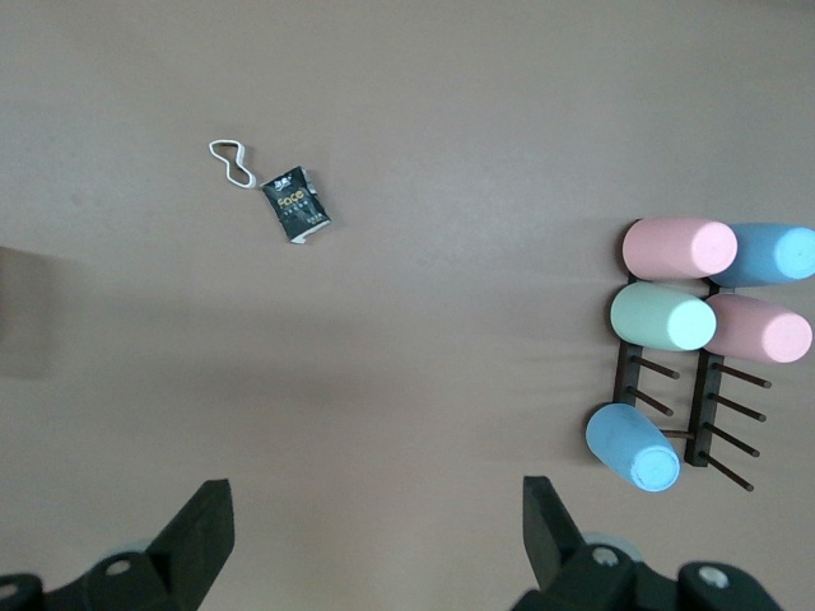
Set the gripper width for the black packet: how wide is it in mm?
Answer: 52 millimeters.
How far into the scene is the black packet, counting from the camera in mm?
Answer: 573 millimeters.
